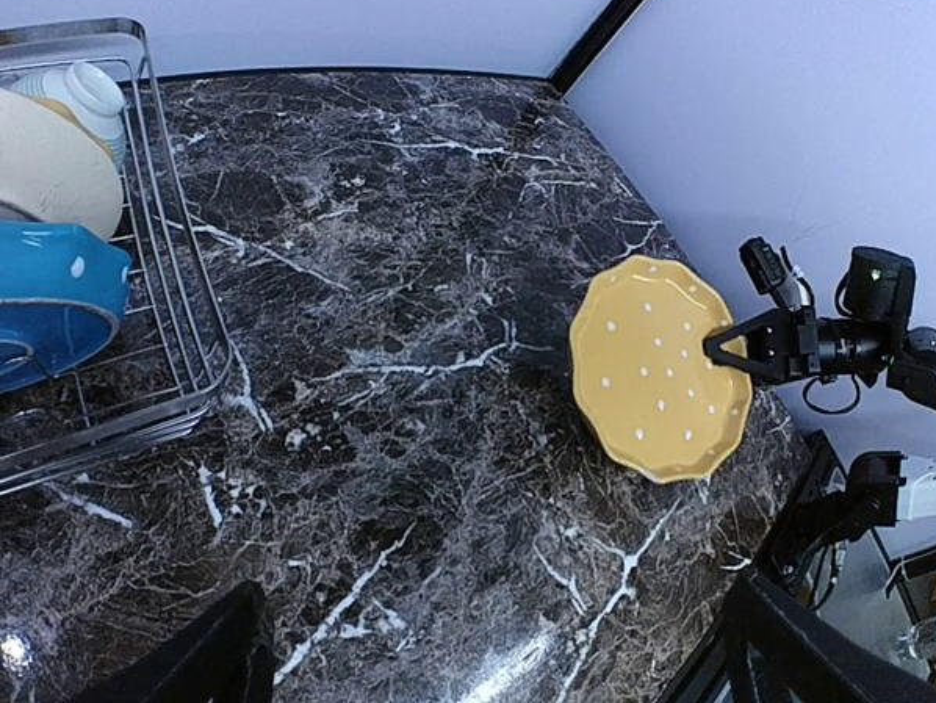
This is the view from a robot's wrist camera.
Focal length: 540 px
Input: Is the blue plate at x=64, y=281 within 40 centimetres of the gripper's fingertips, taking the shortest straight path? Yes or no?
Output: Yes
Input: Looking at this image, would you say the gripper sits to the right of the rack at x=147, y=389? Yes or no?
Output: Yes
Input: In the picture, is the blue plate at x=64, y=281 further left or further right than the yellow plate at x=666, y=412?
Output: Left
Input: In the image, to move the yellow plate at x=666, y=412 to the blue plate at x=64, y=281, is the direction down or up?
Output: Up
